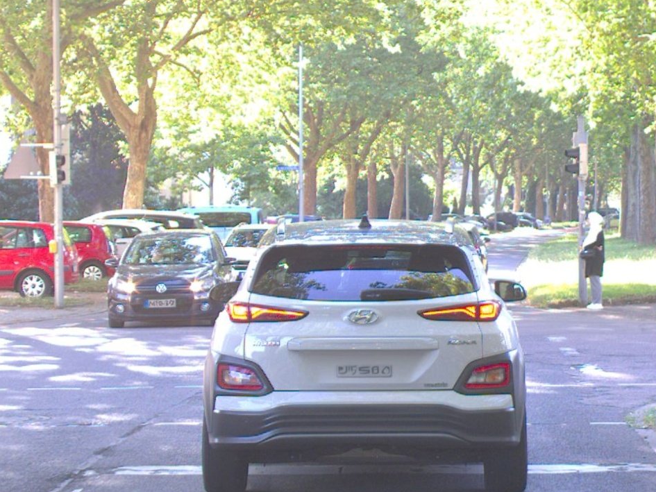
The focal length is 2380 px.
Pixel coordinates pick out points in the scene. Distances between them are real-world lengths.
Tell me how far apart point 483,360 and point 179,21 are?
4674 cm

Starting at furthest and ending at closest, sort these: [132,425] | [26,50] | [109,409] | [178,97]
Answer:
[178,97] > [26,50] > [109,409] > [132,425]

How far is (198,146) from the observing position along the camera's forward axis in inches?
2659

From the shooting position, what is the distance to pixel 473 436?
12.5m

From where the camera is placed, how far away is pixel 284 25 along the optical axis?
188 feet

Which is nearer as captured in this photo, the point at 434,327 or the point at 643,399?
the point at 434,327

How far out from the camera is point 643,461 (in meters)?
15.3

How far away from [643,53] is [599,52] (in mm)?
2500

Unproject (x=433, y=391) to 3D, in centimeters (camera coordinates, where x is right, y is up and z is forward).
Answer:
(55, -76, 1244)

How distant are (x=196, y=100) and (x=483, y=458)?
5663 cm

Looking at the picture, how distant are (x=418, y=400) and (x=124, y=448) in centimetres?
438

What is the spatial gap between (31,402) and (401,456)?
863 centimetres

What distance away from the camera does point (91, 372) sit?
24.9 m

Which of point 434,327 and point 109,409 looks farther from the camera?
point 109,409

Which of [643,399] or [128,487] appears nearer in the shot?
[128,487]

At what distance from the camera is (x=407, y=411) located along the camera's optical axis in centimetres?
1225

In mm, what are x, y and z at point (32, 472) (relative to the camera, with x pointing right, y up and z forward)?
(-1849, -1408, 14949)

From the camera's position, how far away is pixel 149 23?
186 ft

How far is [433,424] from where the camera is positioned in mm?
12409

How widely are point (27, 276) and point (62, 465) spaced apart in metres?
30.6

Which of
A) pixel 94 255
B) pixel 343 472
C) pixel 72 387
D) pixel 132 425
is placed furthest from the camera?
pixel 94 255

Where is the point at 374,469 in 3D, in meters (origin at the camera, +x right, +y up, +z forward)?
(0.26, -1.24, 13.25)

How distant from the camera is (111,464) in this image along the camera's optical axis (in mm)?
15233
